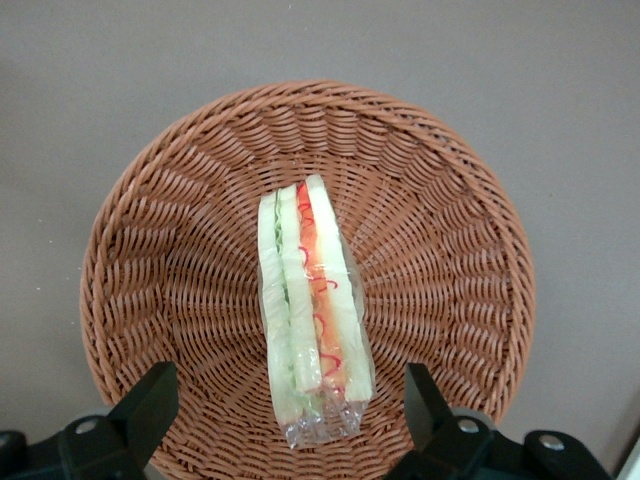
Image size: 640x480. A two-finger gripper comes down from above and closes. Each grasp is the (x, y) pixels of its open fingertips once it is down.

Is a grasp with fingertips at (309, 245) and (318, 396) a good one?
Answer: No

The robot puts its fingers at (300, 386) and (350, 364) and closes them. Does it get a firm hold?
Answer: No

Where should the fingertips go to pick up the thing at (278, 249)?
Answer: [[241, 345], [388, 299]]

